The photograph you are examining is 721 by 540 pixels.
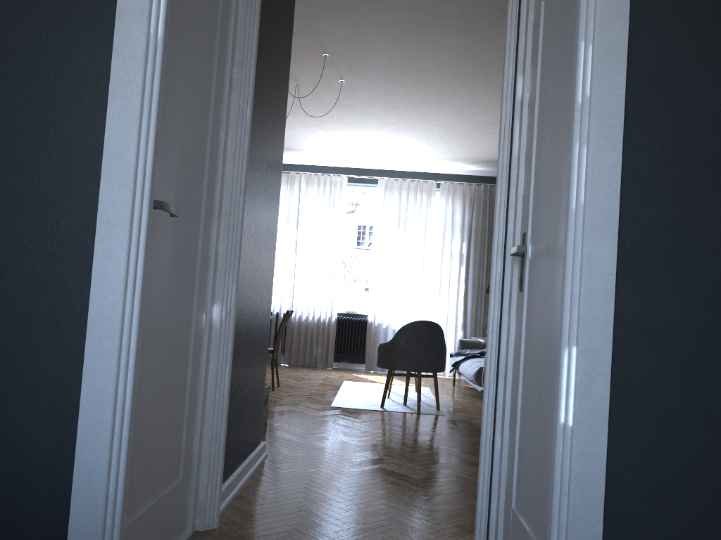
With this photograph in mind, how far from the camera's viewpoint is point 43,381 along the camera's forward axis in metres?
1.44

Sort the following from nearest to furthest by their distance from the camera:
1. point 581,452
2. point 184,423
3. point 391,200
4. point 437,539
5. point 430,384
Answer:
1. point 581,452
2. point 184,423
3. point 437,539
4. point 430,384
5. point 391,200

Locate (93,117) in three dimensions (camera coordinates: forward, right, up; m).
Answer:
(1.47, -0.63, 0.38)

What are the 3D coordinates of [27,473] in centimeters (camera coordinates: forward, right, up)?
(143, -76, -44)

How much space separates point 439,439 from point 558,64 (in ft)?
9.86

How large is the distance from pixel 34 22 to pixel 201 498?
1661mm

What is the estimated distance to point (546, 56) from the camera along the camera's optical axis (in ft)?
6.91

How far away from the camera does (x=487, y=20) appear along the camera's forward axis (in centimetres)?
449

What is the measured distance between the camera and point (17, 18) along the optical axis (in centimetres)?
149

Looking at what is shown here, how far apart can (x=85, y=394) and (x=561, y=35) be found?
66.2 inches

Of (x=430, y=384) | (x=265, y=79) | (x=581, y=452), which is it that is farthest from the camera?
(x=430, y=384)

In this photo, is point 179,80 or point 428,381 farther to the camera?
point 428,381

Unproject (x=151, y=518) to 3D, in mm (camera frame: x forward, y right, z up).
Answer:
(1884, -630, -721)

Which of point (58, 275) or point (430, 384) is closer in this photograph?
point (58, 275)

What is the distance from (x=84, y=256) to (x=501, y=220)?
1.49m

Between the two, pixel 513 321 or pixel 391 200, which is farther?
pixel 391 200

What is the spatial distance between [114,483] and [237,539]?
0.98 meters

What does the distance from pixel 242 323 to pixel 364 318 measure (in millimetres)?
6289

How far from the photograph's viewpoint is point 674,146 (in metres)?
1.42

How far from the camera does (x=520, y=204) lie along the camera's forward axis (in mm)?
2279

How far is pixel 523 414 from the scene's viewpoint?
2.07 metres

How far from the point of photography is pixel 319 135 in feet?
25.6

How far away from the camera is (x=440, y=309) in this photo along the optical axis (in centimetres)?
883
